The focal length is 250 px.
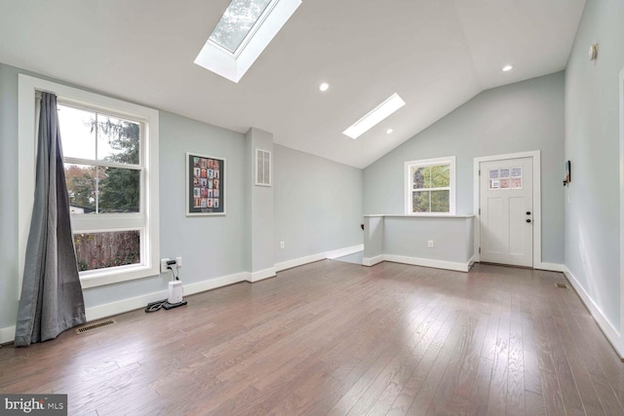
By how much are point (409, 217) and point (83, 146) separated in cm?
479

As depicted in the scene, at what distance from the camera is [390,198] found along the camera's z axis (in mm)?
6266

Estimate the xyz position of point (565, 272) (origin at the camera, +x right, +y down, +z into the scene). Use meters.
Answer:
(4.10, 1.04, 4.09)

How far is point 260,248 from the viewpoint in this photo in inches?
153

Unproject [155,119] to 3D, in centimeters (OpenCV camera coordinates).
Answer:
(-182, -103, 294)

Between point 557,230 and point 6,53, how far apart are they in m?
7.21

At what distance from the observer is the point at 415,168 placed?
5895 millimetres

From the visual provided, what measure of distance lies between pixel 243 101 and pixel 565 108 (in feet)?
17.1

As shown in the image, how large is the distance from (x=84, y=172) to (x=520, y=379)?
3.99 m

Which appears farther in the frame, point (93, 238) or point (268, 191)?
point (268, 191)

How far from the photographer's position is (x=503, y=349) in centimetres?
195

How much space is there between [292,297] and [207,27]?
9.69 feet

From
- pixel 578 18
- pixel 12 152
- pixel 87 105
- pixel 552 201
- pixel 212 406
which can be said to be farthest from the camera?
pixel 552 201

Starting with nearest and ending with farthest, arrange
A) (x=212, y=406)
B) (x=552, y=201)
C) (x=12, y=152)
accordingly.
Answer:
1. (x=212, y=406)
2. (x=12, y=152)
3. (x=552, y=201)

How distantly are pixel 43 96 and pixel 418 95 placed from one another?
191 inches

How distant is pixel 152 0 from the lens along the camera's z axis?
6.45 ft

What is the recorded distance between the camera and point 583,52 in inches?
116

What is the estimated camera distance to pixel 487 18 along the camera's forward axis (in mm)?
3176

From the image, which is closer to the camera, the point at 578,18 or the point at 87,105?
the point at 87,105

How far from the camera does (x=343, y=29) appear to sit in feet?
8.96

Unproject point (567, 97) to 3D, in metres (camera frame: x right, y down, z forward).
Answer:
(4.04, -1.74, 3.98)

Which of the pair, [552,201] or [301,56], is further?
[552,201]

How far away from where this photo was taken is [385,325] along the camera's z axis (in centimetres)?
236
